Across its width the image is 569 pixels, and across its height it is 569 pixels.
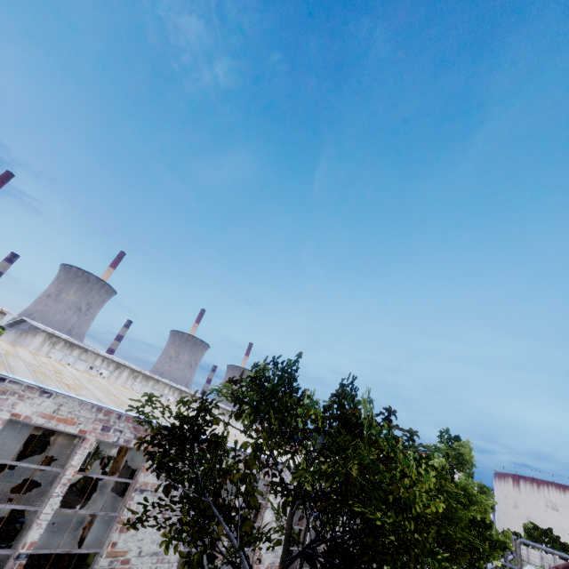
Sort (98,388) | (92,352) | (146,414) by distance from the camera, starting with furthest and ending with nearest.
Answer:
(92,352) > (98,388) > (146,414)

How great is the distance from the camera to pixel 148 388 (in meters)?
46.1

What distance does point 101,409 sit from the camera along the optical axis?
7555 mm

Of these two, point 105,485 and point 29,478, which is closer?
point 105,485

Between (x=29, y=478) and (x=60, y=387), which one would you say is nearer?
(x=60, y=387)

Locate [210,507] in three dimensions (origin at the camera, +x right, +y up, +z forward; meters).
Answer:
(-1.45, -4.36, 5.57)

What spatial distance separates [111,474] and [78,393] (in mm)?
5108

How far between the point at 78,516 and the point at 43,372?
34.0ft

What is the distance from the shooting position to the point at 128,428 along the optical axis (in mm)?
8016

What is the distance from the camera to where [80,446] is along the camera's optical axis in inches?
281

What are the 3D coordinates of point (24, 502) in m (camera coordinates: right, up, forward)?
(-11.62, -9.75, 12.71)

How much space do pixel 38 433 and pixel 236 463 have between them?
16948mm

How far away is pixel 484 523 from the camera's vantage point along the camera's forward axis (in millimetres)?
25234

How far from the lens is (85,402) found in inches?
287

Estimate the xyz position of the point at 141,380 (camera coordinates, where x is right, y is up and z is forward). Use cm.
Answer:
(-1497, -1012, 2984)

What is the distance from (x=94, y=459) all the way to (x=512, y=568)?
2658 inches

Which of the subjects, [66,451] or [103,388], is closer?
[103,388]

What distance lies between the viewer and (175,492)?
351 inches

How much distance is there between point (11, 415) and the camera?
621 cm

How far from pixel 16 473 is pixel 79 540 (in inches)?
351

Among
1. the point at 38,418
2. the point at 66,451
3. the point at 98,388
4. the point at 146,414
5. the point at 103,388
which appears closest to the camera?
the point at 146,414

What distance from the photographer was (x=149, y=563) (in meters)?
8.14

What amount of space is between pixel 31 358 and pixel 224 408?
31632mm
